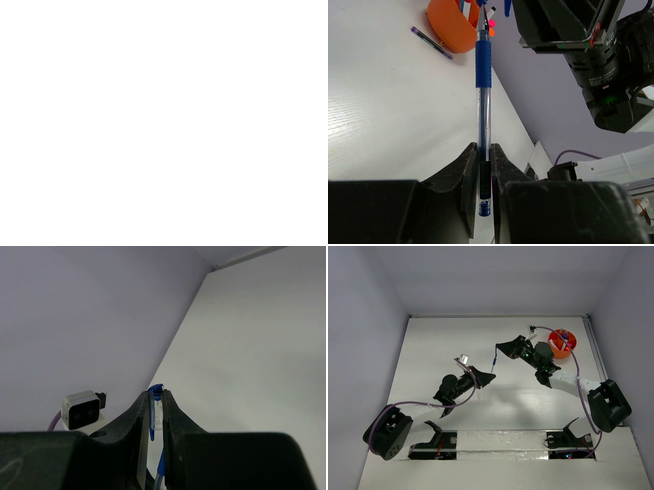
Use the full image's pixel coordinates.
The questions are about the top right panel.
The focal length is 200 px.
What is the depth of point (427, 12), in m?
0.48
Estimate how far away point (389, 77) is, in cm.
31.3
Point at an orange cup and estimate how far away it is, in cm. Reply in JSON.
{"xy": [450, 28], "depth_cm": 44.0}
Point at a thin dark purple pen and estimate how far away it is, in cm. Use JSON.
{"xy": [431, 42], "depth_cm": 44.3}
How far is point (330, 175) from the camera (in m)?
0.20
